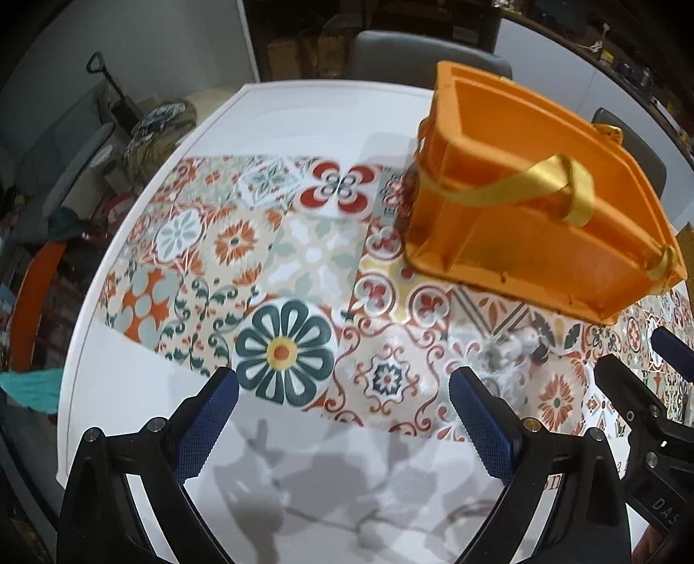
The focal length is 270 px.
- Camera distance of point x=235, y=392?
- 107 mm or so.
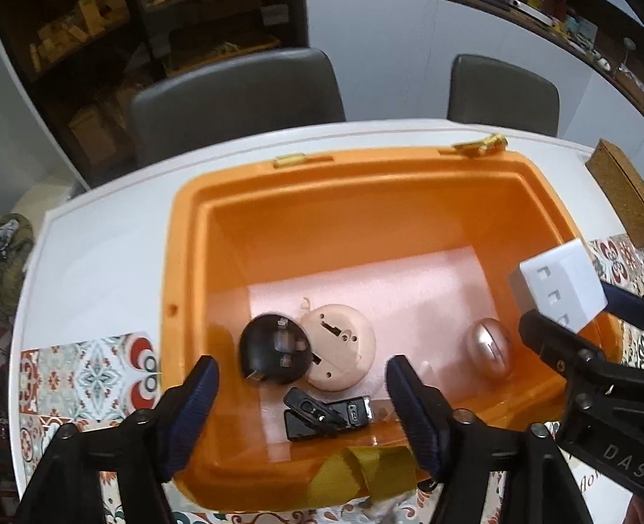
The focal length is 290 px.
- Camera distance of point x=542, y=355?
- 97 mm or so.
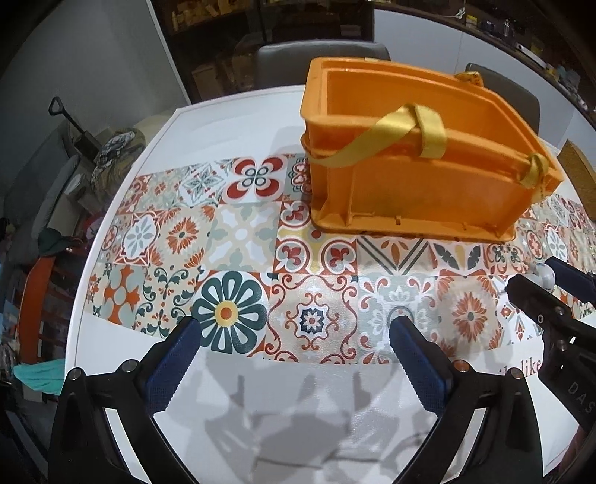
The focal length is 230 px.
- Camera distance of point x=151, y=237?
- 298 mm or so.
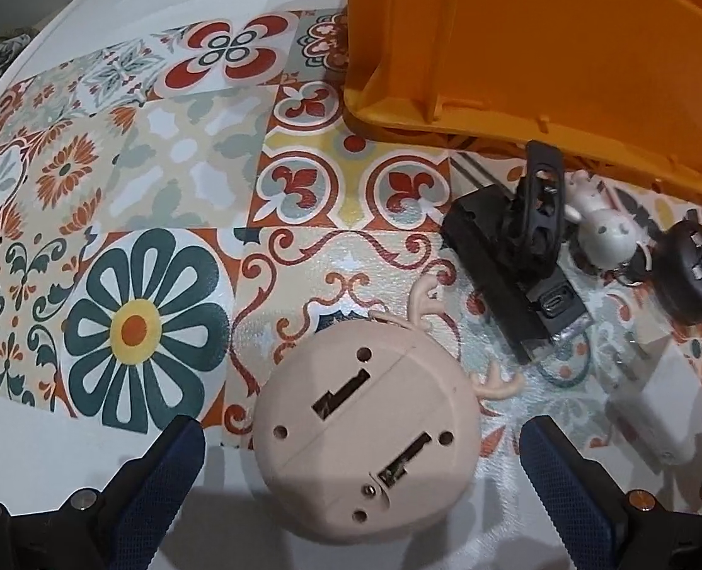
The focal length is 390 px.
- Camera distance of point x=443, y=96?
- 167 mm or so.
